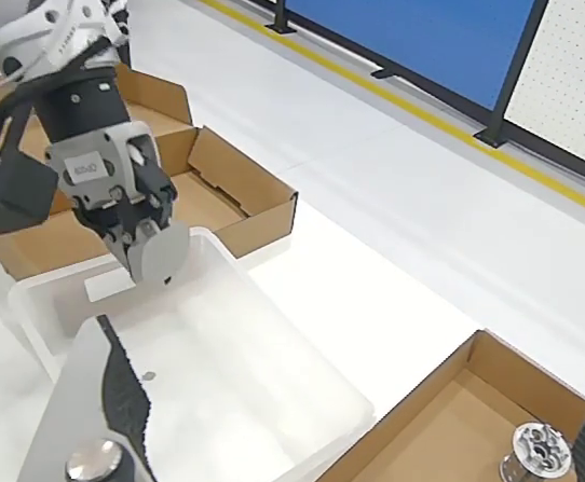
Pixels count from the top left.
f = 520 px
[INFO] point (103,92) vs point (522,29) farther: point (522,29)
[INFO] point (90,368) → point (522,29) length: 7.2 feet
[INFO] point (498,244) observed depth: 5.5 feet
[INFO] point (483,304) depth (from camera): 4.8 feet
[INFO] depth of point (271,353): 1.9 feet
